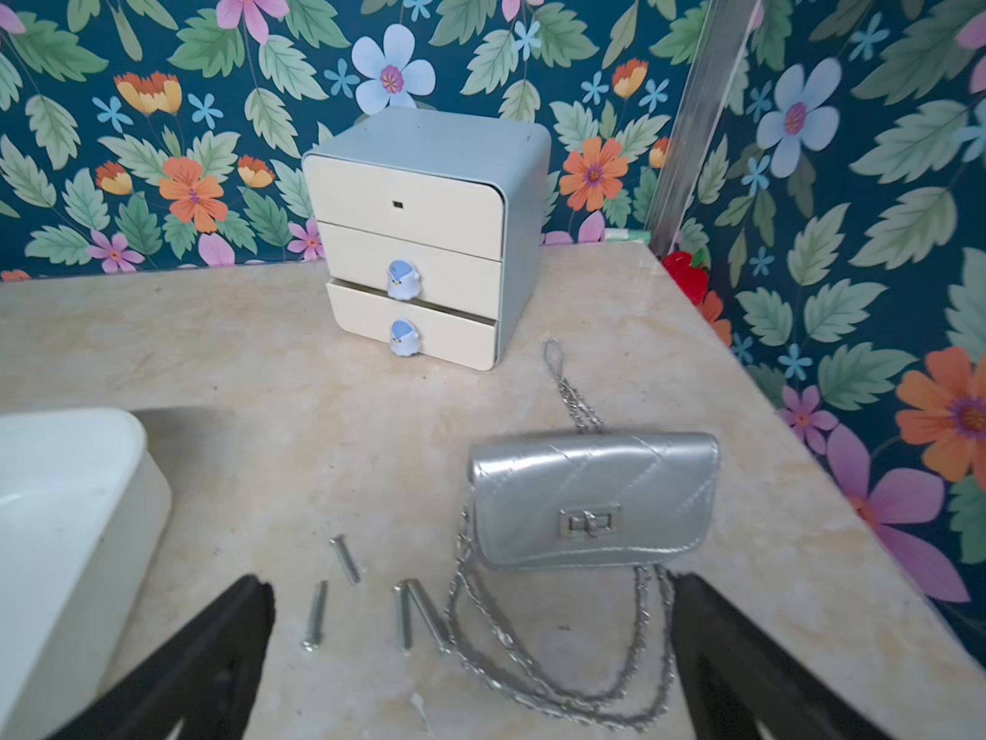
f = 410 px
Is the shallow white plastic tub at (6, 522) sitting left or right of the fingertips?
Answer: left
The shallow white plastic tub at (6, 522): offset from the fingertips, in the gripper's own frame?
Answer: left 31.6 cm / down 13.7 cm / forward 15.1 cm
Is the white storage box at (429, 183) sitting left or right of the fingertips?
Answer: left
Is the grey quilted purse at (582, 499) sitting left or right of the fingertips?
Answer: right
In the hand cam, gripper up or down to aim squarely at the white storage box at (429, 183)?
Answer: up
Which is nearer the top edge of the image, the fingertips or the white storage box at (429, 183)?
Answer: the white storage box at (429, 183)
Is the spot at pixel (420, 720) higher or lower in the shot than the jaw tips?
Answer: lower
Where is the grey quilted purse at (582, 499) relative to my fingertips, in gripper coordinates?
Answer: right 7.0 cm / down 6.9 cm / forward 10.5 cm
